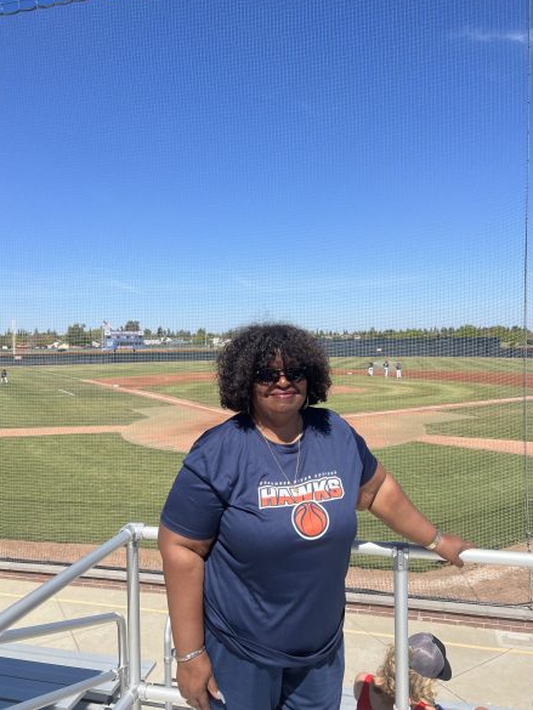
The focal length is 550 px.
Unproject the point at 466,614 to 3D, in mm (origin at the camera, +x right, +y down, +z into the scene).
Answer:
(1724, 2237, 4729)

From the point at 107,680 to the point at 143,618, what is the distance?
2699mm

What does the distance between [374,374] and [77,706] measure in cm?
3160

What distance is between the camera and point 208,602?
62.6 inches

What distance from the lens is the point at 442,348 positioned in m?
14.3

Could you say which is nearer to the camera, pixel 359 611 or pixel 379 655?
pixel 379 655

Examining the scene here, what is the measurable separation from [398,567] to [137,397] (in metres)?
22.1

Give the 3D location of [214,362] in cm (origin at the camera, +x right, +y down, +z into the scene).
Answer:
(-18, 3, 187)

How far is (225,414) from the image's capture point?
686 inches

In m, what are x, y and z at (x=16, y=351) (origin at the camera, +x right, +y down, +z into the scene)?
(-4.72, -0.07, 10.38)

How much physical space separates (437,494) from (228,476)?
8028mm

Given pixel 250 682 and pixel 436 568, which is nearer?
pixel 250 682

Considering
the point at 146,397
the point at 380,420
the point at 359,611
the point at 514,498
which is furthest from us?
the point at 146,397

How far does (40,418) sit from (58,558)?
43.5ft

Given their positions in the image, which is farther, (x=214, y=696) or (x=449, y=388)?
(x=449, y=388)

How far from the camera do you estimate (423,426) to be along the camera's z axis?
1551 cm

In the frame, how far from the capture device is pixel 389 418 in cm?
1692

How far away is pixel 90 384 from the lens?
23063 millimetres

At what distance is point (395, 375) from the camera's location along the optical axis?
1271 inches

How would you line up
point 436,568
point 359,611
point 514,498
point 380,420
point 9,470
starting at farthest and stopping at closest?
point 380,420
point 9,470
point 514,498
point 436,568
point 359,611

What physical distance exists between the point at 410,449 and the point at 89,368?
10220 mm

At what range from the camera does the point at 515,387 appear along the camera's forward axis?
19664 millimetres

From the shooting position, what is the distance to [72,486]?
957 centimetres
